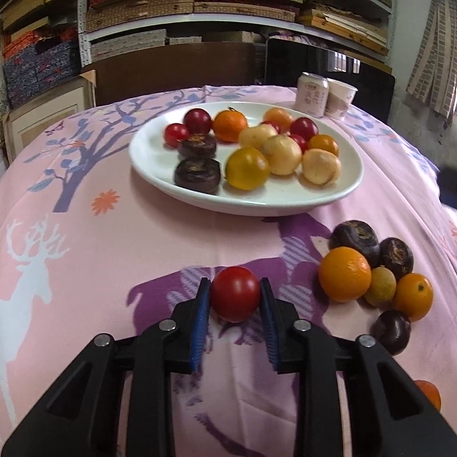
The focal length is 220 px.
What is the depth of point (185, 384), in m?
0.096
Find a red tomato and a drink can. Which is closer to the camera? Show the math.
Red tomato: pixel (236, 289), depth ~ 10.7 cm
Drink can: pixel (311, 96), depth ~ 34.4 cm
Comparison: 10.7 < 34.4
Closer to the camera: red tomato
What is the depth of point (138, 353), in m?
0.062
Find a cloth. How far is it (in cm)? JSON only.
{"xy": [75, 251], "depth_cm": 14.7}
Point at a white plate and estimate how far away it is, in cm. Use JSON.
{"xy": [290, 187], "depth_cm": 19.7}
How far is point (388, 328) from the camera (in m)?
0.099
